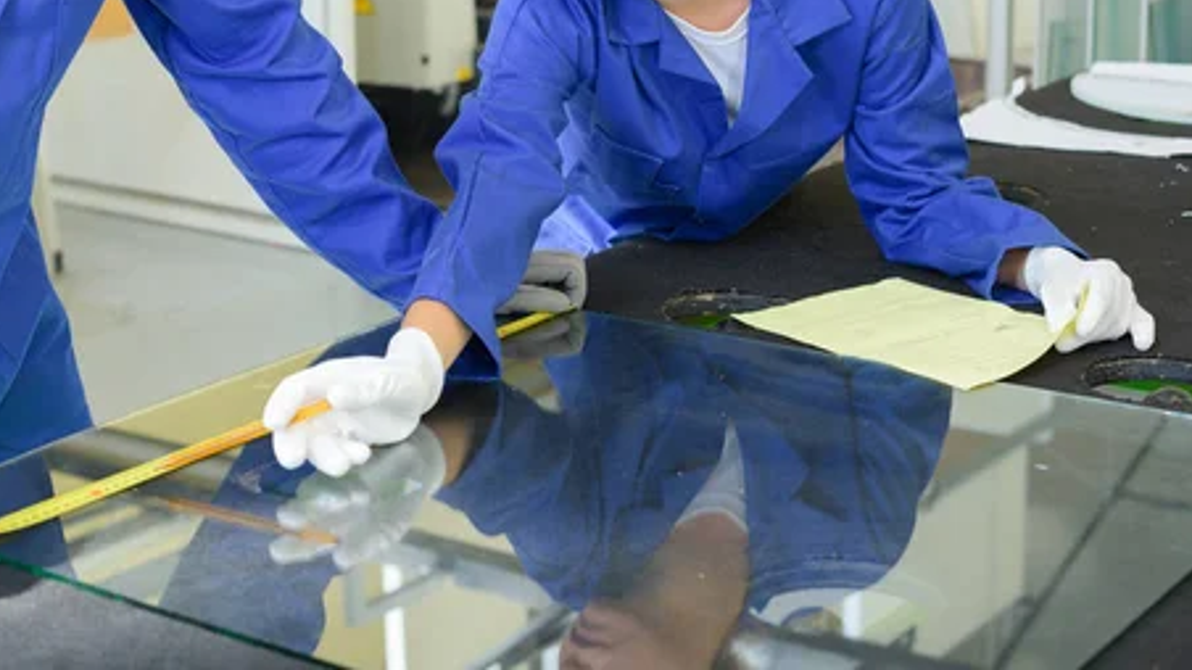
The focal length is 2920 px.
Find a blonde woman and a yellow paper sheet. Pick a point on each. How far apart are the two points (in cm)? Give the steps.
Blonde woman: at (684, 77), depth ≈ 335.5 cm
Yellow paper sheet: at (916, 331), depth ≈ 300.7 cm
Offset across the image ≈ 34.1 cm
Depth offset = 335.5 - 300.7 = 34.8 cm
Straight-line distance = √(offset across the image² + depth offset²) = √(34.1² + 34.8²) = 48.7 cm
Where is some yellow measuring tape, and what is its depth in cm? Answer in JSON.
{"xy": [167, 465], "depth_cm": 263.9}
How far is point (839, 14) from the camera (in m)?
3.31
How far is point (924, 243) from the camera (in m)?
3.25
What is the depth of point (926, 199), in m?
3.29
